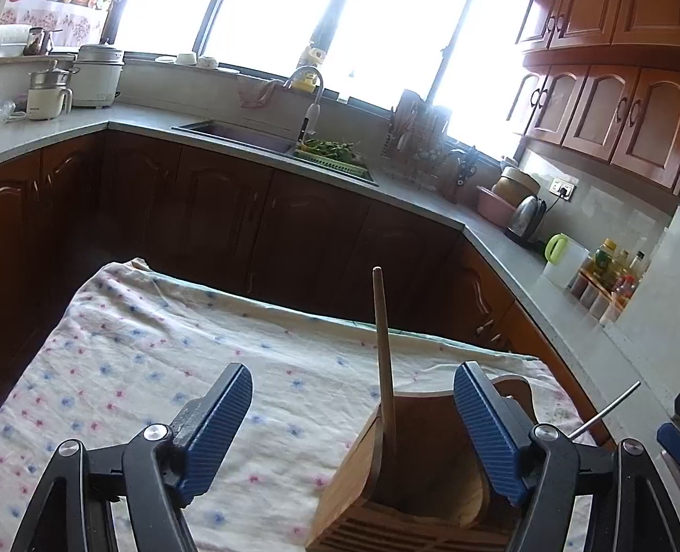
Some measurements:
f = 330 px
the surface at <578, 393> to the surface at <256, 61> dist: 196 cm
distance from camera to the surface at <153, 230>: 116 cm
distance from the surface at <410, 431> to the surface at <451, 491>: 5 cm
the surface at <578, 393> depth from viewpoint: 50 cm
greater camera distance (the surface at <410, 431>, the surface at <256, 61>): The surface at <256, 61>
